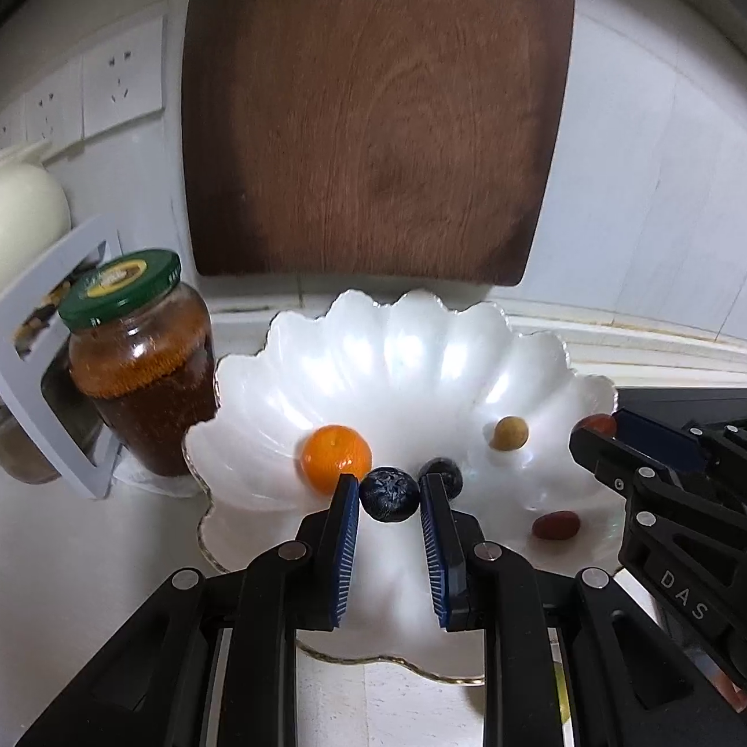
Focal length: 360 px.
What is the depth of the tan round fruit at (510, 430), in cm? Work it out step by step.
Real size ≈ 2.6 cm
Edge pixels: (506, 451), (514, 416)
Apparent size = √((514 - 506)² + (451 - 416)²) = 36 px
Depth = focal length · real size / apparent size = 360 · 2.6 / 36 = 26.0 cm
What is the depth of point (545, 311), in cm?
33.8
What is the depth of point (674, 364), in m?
0.379
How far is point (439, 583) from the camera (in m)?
0.071
